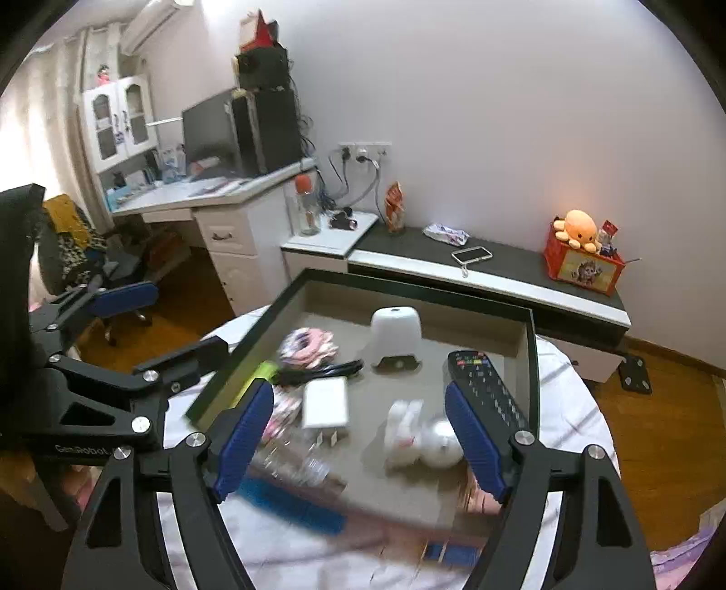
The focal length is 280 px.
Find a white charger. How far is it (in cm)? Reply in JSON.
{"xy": [326, 402], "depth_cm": 24.0}
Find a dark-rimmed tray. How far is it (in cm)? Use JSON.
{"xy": [409, 291], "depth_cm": 31.4}
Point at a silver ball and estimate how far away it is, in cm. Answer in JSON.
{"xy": [440, 443], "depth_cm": 18.3}
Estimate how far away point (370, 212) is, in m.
1.286
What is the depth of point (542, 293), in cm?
83.6
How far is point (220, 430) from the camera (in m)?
0.078
